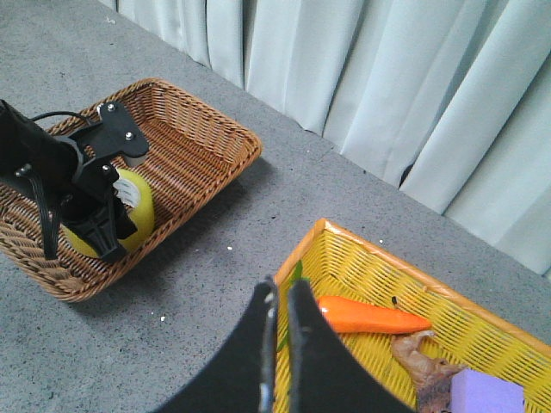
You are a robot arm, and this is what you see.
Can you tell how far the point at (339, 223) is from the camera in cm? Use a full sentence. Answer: In camera coordinates, the point at (339, 223) has a depth of 62.3 cm.
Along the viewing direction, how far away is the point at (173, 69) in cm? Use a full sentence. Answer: By my estimate, the point at (173, 69) is 80.0 cm from the camera.
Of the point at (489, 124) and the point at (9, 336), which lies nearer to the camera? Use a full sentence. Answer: Of the point at (489, 124) and the point at (9, 336), the camera is closer to the point at (9, 336).
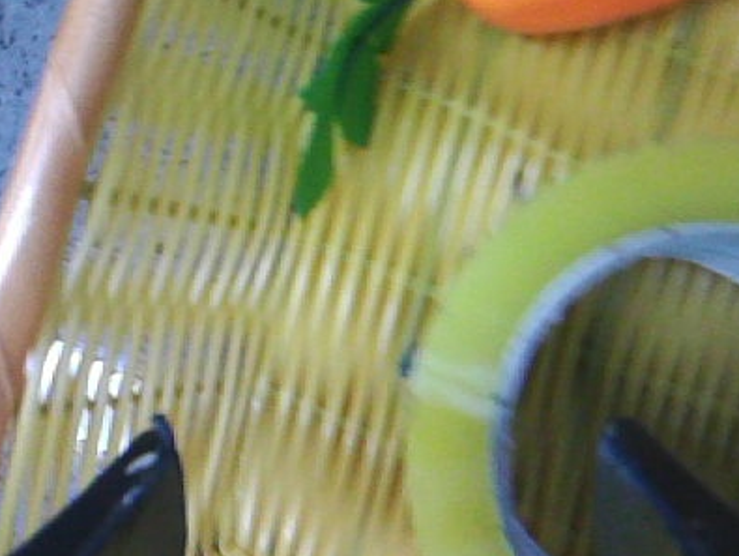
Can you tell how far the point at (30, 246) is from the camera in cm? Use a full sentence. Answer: In camera coordinates, the point at (30, 246) has a depth of 16.2 cm.
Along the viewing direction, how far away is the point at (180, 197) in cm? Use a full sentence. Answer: By my estimate, the point at (180, 197) is 18.9 cm from the camera.
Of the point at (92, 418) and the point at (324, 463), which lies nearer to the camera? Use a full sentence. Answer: Of the point at (92, 418) and the point at (324, 463), the camera is closer to the point at (92, 418).
